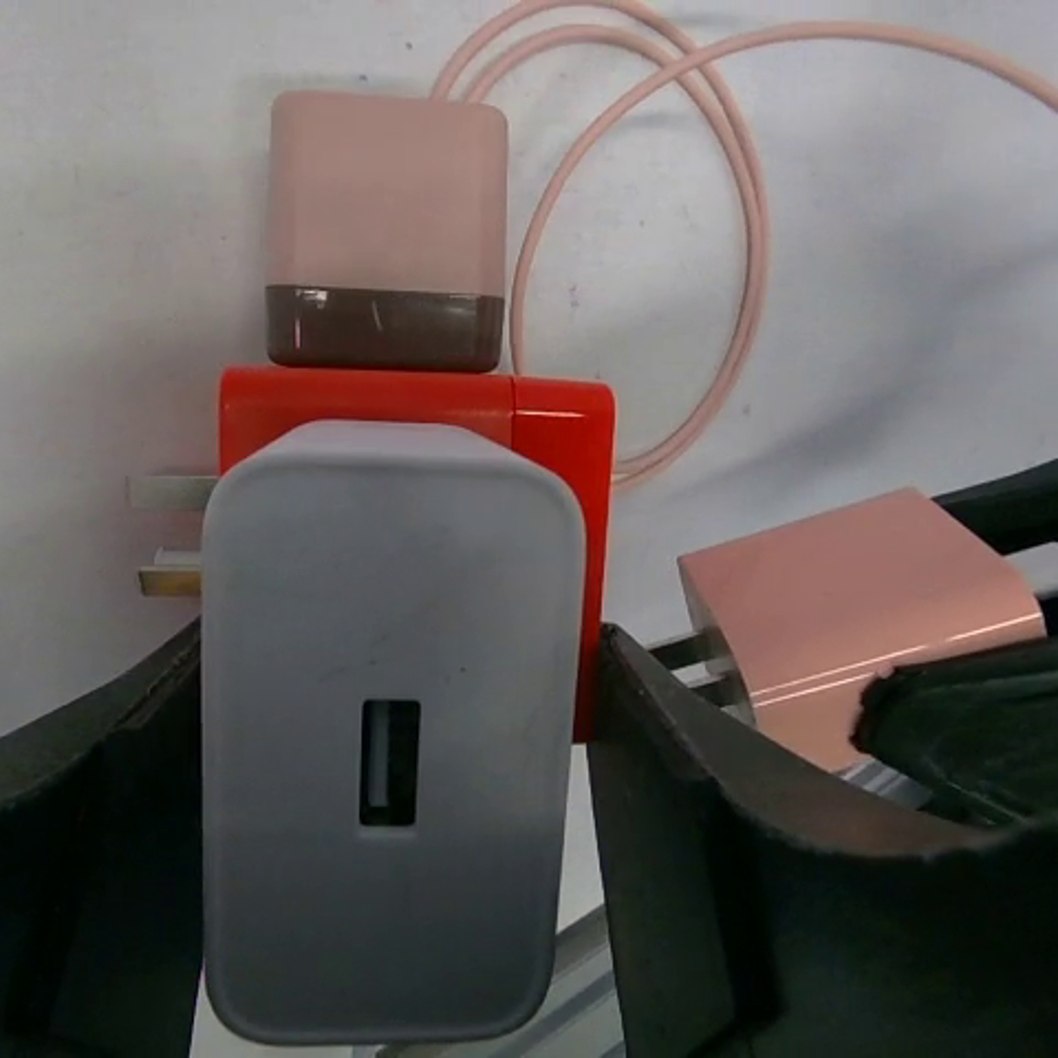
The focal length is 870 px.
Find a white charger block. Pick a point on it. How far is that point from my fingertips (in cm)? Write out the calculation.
Where the fingertips would meet: at (420, 637), depth ≈ 14.9 cm
White charger block: at (397, 563), depth ≈ 7.5 cm
Forward = object depth - fingertip depth = 7.5 - 14.9 = -7.4 cm
Right of the fingertips ≈ 0.1 cm
Down from the fingertips ≈ -1.5 cm
Straight-line distance = √(forward² + right² + down²) = √((-7.4)² + 0.1² + (-1.5)²) = 7.6 cm
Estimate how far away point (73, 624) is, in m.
0.168
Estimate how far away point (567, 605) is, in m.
0.076
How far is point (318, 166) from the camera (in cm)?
14.0
